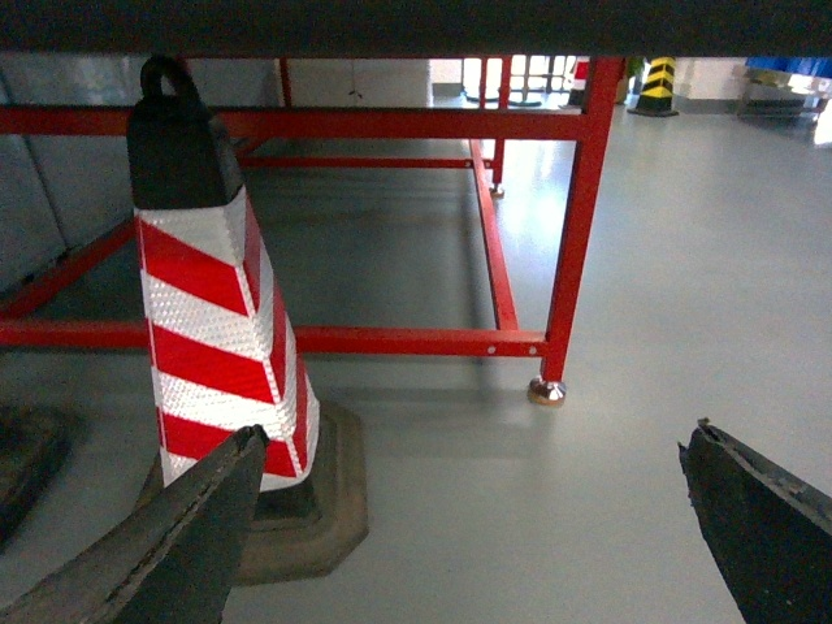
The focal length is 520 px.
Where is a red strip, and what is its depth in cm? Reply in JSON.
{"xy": [172, 260], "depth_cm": 61.0}
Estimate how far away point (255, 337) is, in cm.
66.4
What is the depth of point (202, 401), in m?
0.69
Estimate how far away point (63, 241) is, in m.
1.50
